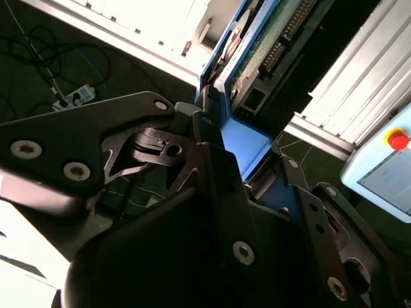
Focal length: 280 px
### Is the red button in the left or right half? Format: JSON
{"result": "right"}

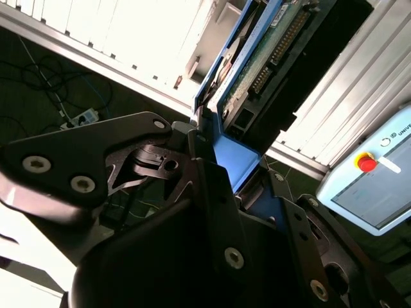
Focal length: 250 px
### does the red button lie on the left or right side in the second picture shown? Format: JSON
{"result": "right"}

